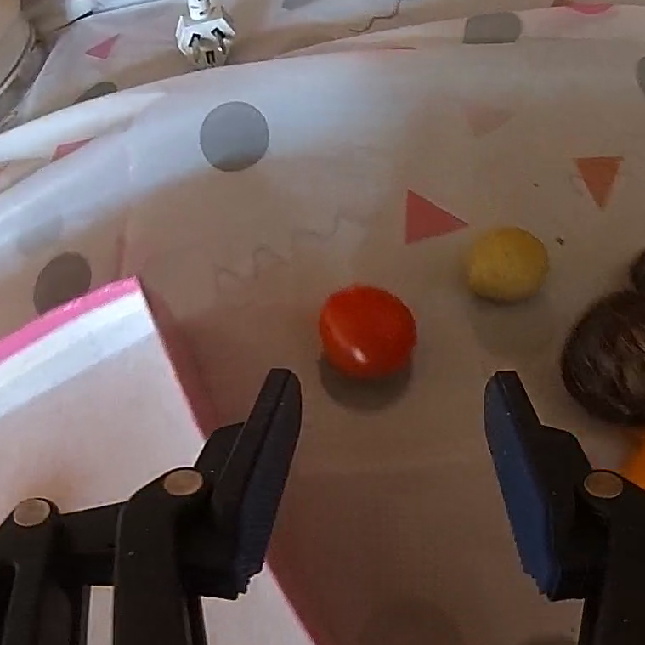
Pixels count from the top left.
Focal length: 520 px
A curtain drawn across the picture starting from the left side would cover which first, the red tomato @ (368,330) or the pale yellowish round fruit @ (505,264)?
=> the red tomato
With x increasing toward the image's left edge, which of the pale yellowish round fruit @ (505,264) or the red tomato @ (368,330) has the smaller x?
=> the pale yellowish round fruit
